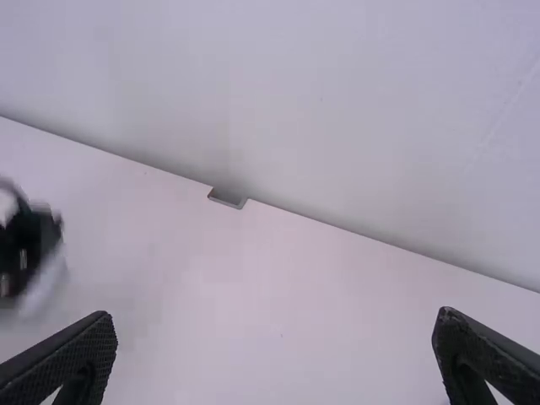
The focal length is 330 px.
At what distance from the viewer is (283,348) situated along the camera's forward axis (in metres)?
0.395

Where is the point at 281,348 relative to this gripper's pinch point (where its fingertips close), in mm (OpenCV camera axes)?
(12, 135, 301)

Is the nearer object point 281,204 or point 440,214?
point 440,214

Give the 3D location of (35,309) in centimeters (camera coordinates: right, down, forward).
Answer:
(-28.6, 12.4, 39.6)

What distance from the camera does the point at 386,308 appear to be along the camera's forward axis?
17.67 inches

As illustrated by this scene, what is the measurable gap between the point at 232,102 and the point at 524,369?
0.473 m

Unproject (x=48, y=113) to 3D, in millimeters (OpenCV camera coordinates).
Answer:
(-439, -183, 646)

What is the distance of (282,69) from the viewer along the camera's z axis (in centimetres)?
42.6

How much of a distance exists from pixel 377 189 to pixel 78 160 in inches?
20.44

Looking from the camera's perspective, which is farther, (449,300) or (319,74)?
(449,300)

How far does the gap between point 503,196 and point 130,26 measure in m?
0.559

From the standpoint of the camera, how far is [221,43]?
0.432 m

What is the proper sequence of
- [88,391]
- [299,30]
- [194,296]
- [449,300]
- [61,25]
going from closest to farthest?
[88,391], [299,30], [194,296], [449,300], [61,25]

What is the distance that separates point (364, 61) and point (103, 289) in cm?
42.9

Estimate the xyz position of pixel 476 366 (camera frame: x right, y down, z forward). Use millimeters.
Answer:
(47, 37, 75)

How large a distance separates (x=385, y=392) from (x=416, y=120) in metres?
0.324

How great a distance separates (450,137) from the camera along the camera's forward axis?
40.5cm

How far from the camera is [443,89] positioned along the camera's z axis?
37.4 cm

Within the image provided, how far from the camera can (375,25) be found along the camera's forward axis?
1.169ft

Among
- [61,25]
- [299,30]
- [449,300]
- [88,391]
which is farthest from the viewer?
[61,25]

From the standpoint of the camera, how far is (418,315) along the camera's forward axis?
1.461ft

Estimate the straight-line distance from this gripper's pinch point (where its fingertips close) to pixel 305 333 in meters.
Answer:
0.343

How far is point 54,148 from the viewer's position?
60.9cm

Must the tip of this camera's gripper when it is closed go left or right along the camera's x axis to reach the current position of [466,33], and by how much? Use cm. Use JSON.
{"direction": "right", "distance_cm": 19.7}

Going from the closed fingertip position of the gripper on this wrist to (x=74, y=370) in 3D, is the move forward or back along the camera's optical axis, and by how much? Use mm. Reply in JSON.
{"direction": "back", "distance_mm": 18}

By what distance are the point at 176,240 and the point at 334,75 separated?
31.6 cm
